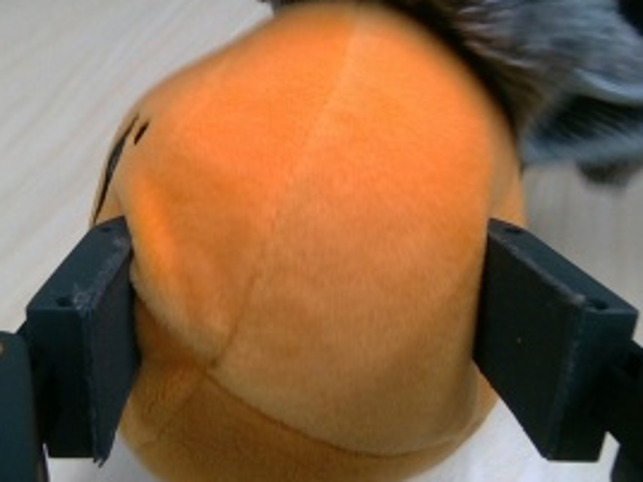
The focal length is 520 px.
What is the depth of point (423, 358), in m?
0.081
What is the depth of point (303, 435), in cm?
7.8
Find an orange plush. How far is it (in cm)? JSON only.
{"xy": [315, 176], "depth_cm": 7.7}
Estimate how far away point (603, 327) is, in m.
0.067
